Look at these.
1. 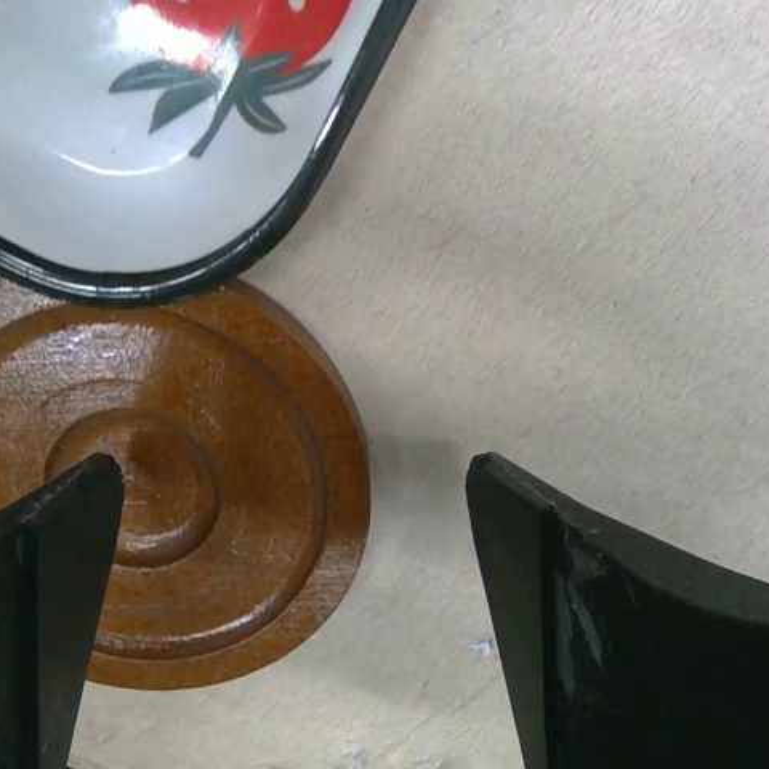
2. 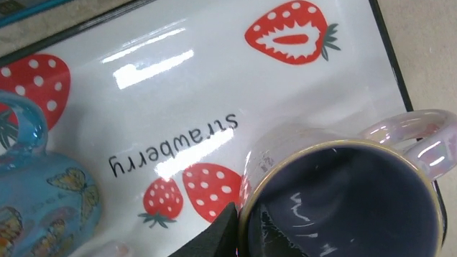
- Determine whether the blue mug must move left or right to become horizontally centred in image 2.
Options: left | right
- right
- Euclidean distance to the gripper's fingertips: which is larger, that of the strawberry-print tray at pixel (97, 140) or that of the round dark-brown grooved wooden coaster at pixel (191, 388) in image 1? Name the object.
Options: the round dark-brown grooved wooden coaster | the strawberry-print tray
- the strawberry-print tray
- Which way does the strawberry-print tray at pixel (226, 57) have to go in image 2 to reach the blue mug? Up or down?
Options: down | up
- down
